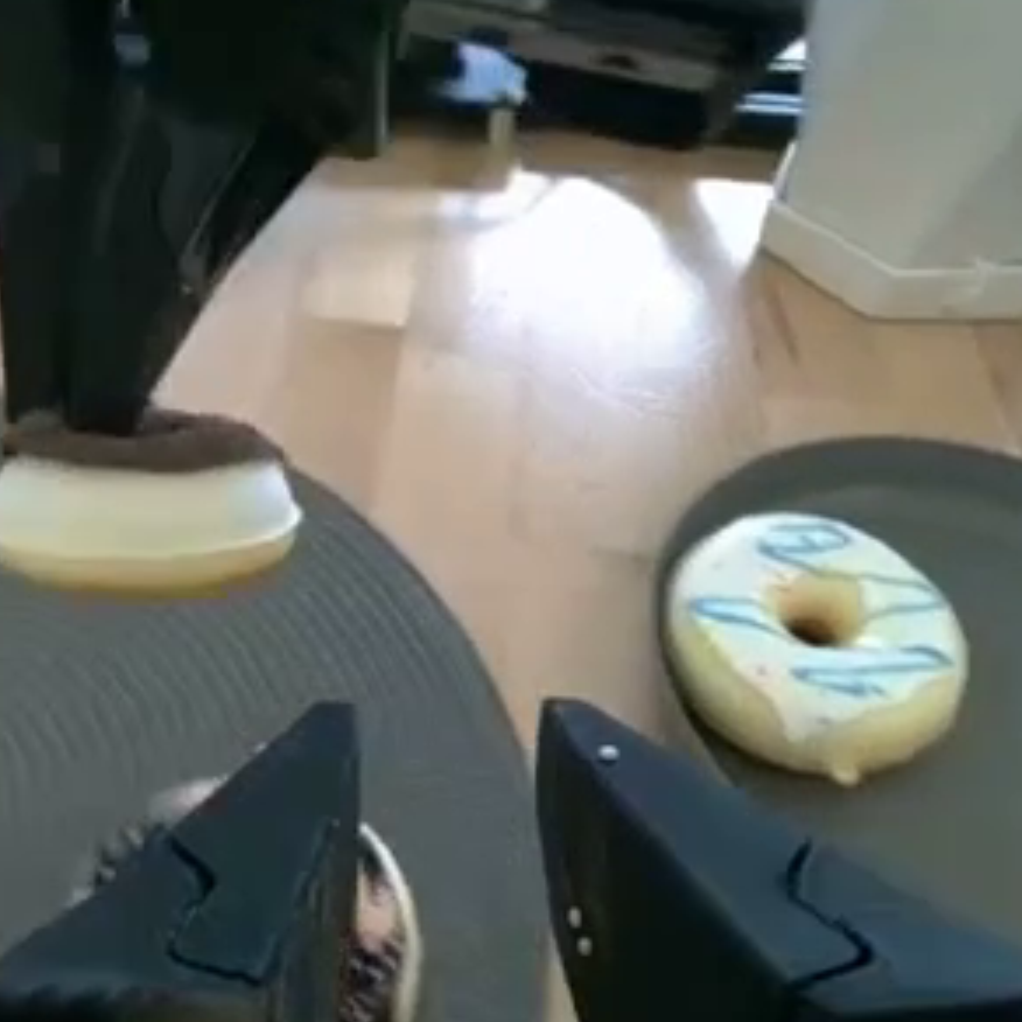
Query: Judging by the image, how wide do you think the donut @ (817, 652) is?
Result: It's about 8.0 centimetres across.
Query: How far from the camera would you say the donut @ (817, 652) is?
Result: Its depth is about 30.8 centimetres.
